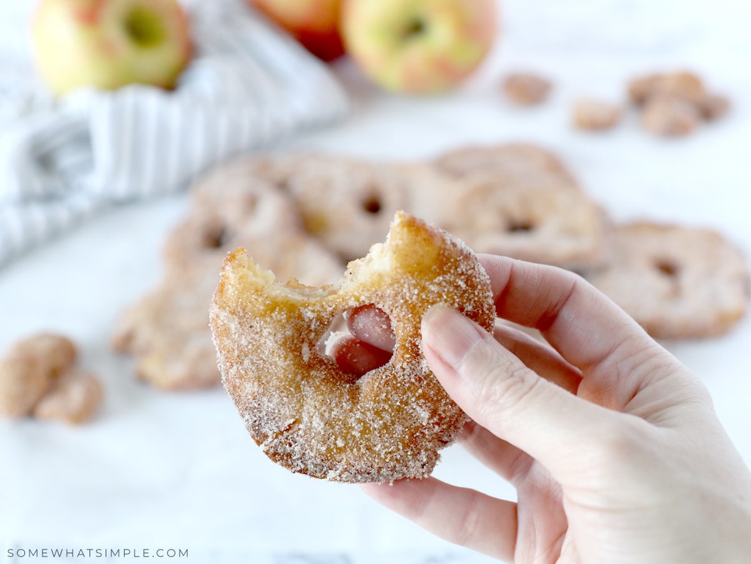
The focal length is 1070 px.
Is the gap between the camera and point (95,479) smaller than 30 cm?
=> Nope.
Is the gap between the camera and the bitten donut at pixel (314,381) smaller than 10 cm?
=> Nope.
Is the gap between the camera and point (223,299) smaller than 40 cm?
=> Yep.
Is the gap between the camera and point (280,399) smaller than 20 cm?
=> Nope.
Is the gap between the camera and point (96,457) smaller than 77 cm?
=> Yep.
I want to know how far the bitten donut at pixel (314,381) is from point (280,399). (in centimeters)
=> 1.1 cm.
